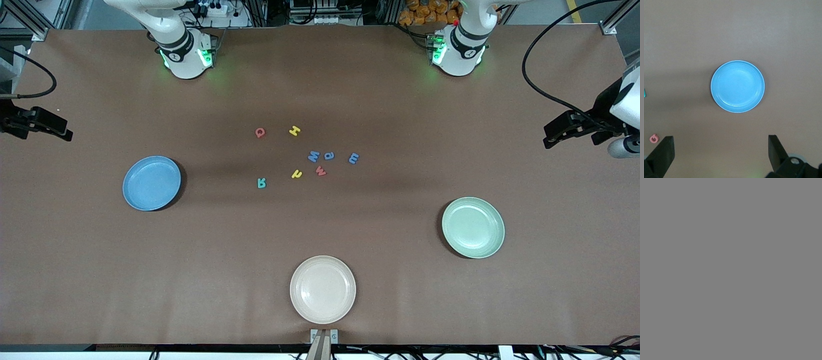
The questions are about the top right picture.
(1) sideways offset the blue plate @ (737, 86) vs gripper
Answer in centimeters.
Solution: Around 3.7 cm to the right.
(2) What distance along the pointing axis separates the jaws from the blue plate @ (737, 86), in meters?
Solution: 0.440 m in the pointing direction.
